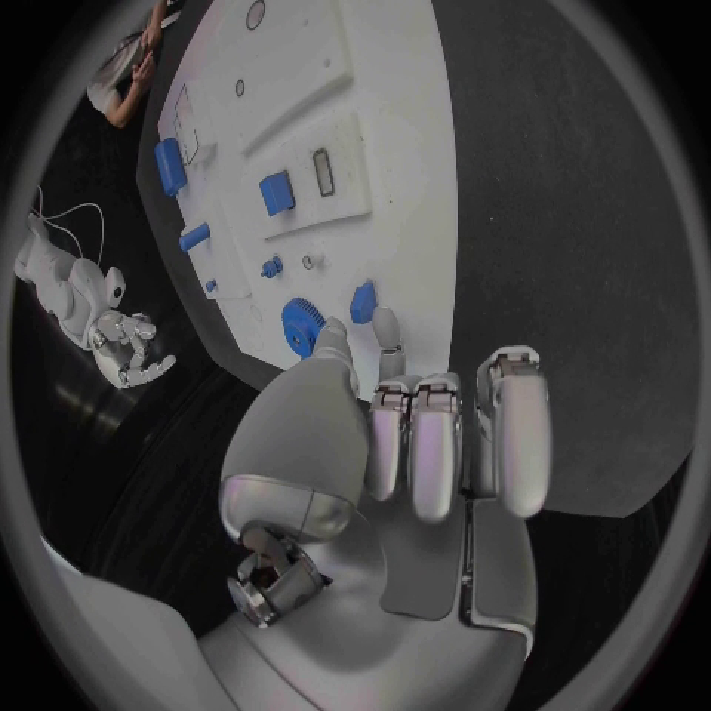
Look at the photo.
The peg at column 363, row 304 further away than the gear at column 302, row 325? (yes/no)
no
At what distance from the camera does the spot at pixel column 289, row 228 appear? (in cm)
approximately 14.3 centimetres
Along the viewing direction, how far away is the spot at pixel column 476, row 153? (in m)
approximately 0.071 metres
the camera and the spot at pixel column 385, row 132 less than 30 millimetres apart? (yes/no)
no
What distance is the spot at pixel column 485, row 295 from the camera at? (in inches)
approximately 4.3 inches
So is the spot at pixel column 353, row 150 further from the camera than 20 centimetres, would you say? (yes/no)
no
